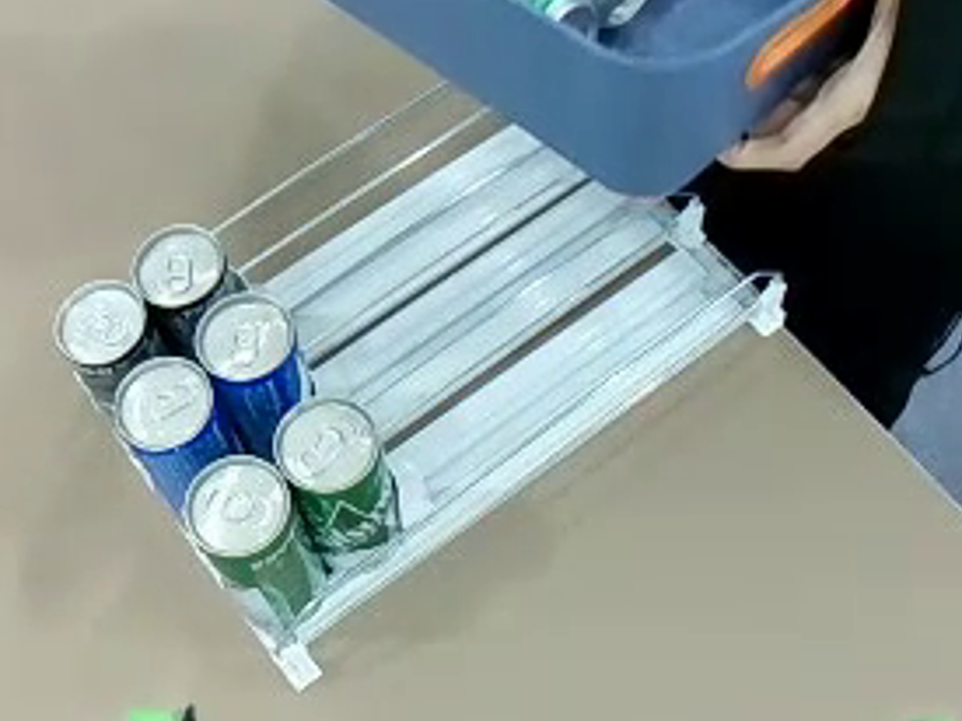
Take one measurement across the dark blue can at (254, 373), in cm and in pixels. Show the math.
Physical size ~ 4.7 cm
Endpoints: (216, 390), (300, 354)
Size in the image = sqrt((300 - 216)**2 + (390 - 354)**2) = 91 px
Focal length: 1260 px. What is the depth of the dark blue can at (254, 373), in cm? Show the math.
Depth = focal length * physical size / size in the image = 1260 * 4.7 / 91 = 65.1 cm
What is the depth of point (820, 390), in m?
0.77
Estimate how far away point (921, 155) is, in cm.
58.6
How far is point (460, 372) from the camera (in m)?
0.78
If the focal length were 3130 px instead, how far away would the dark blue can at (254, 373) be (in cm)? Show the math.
Depth = focal length * physical size / size in the image = 3130 * 4.7 / 91 = 161.7 cm
